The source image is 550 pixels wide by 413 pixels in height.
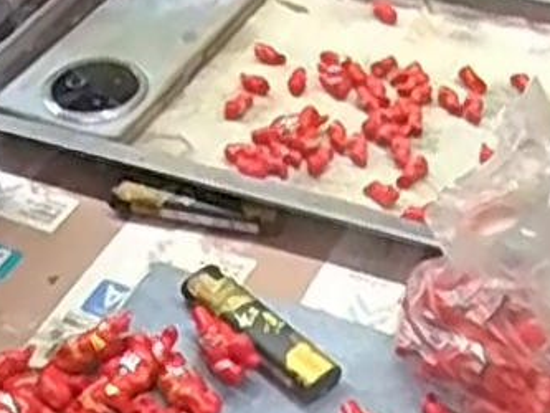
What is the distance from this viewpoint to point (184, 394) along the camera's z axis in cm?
41.7

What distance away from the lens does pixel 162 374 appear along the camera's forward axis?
42.6 cm

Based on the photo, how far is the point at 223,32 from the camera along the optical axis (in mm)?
609

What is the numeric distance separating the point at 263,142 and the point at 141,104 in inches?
2.64

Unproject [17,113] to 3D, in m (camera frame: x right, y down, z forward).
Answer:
(-0.126, -0.046, 0.550)

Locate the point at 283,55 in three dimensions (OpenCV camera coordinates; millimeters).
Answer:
(5, -80, 592)

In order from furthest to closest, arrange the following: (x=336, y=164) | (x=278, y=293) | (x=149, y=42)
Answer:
(x=149, y=42), (x=336, y=164), (x=278, y=293)

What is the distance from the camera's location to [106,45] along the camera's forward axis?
1.936ft

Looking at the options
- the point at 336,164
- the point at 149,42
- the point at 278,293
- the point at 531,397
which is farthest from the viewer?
the point at 149,42

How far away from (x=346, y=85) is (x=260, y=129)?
0.06m

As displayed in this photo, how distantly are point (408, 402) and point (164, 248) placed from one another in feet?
0.45

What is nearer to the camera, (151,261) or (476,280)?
(476,280)

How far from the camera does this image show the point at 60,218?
1.705 feet

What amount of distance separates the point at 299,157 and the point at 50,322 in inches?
5.59

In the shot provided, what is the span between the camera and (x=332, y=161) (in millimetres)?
529

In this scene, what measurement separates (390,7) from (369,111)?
0.287 ft

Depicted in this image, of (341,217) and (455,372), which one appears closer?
(455,372)

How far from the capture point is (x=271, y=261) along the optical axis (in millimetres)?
488

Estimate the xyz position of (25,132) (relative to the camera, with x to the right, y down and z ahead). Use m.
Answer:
(-0.120, -0.035, 0.539)

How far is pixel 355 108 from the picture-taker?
55.7 centimetres

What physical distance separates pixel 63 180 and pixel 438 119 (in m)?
0.19

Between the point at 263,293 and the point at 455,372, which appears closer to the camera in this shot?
the point at 455,372

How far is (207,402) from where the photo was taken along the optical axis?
1.362ft
